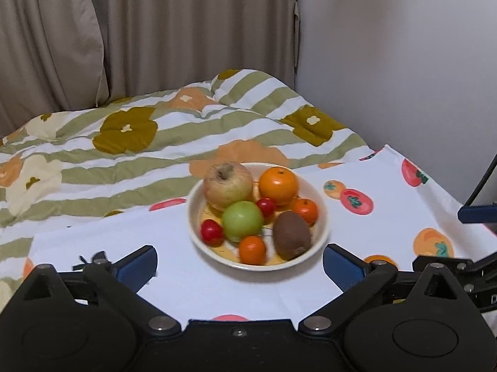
which one is shorter in length in real life, the red cherry-like fruit at <211, 231> or the smaller green apple at <242, 219>?
The red cherry-like fruit.

In image coordinates, is the red cherry-like fruit at <211, 231> located right or left of the red tomato at <356, 201>?
Left.

Look at the red tomato at <356, 201>: is the smaller green apple at <242, 219> to its left or its right in the photo?
Left.

To end up at the red cherry-like fruit at <211, 231>, should the brown kiwi at <291, 231> be nudged left or right?
Left.

